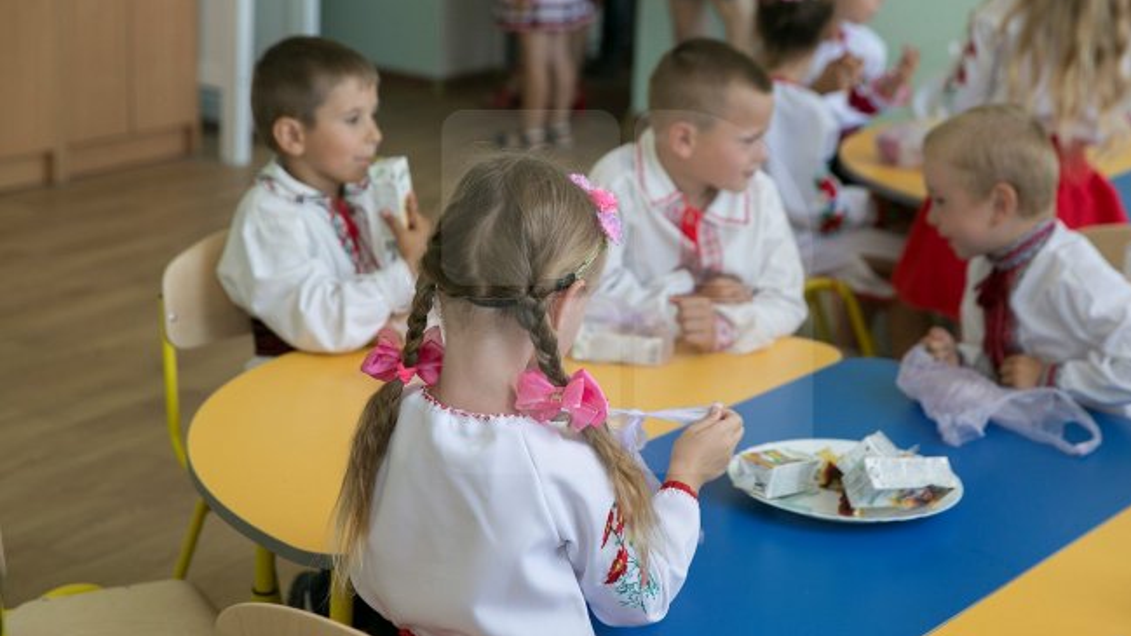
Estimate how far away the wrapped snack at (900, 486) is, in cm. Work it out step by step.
Endpoints: (843, 484), (958, 479)
Physical size: about 14.3 cm
Size in pixels = sqrt((958 - 843)^2 + (484 - 479)^2) = 115 px
Focal length: about 1590 px
Depth = focal length * physical size / size in pixels = 1590 * 14.3 / 115 = 197.7 cm
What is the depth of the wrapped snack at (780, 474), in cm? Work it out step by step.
Endpoints: (740, 467), (821, 467)
Physical size: about 10.1 cm
Size in pixels = 821 - 740 = 81 px
Depth = focal length * physical size / size in pixels = 1590 * 10.1 / 81 = 198.3 cm
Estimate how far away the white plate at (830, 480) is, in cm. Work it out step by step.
Endpoints: (729, 480), (961, 482)
Physical size: about 28.3 cm
Size in pixels = sqrt((961 - 729)^2 + (482 - 480)^2) = 232 px
Depth = focal length * physical size / size in pixels = 1590 * 28.3 / 232 = 194.0 cm
